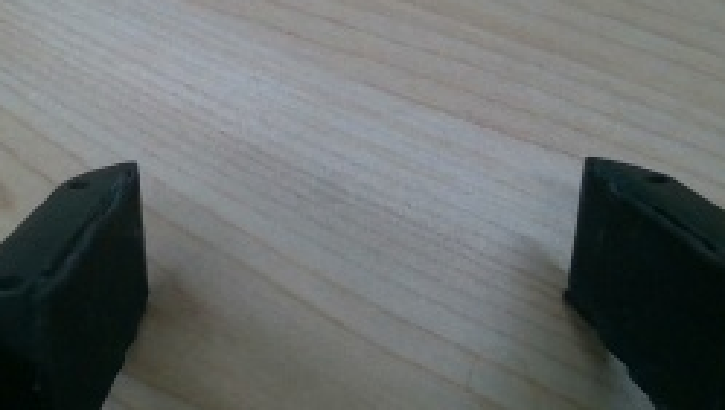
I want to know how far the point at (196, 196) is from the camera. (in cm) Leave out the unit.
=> 11.2
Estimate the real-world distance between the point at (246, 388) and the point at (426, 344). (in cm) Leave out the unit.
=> 2.9
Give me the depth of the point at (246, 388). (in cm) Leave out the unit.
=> 9.9
